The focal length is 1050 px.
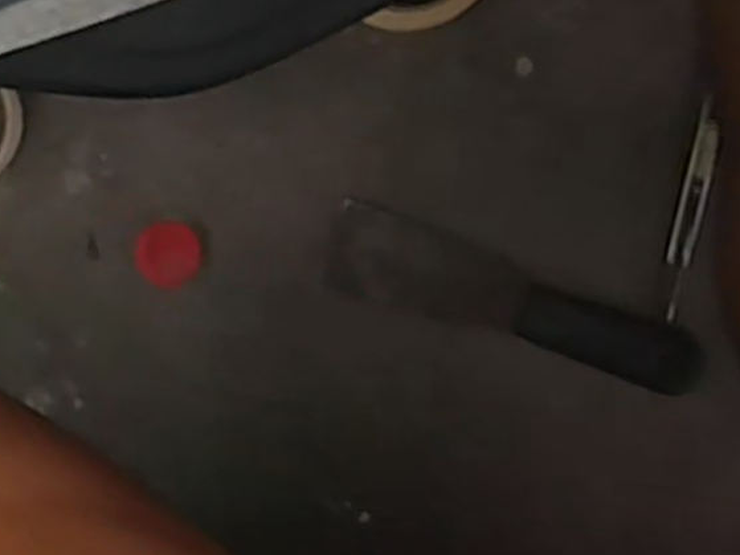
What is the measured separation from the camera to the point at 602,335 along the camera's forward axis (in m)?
0.551

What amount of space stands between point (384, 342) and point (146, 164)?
15.7 centimetres

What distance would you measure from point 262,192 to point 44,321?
0.139 meters

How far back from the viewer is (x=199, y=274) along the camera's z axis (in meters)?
0.557

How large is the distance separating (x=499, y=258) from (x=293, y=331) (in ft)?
0.377

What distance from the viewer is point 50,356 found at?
1.847 feet

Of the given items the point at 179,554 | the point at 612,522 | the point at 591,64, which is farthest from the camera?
the point at 612,522

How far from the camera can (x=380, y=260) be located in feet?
1.816

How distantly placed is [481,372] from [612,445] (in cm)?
8.1

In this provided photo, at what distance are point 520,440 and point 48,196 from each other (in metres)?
0.286

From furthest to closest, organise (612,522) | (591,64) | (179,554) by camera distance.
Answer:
(612,522), (591,64), (179,554)

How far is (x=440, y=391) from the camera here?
0.571m

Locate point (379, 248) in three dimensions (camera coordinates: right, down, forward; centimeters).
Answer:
(0.5, -1.5, 55.3)

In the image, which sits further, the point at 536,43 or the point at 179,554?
the point at 536,43

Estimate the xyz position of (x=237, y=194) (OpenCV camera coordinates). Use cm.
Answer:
(-6.9, -4.3, 54.6)

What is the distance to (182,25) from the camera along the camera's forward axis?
0.368 meters

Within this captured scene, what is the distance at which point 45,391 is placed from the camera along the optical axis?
56.6cm

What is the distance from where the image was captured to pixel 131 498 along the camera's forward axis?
31.0 cm

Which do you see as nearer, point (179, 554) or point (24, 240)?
point (179, 554)

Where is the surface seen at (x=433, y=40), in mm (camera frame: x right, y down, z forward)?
(32, -119, 535)

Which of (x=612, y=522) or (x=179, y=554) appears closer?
(x=179, y=554)

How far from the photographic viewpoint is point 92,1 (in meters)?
0.343

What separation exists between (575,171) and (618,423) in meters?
0.136
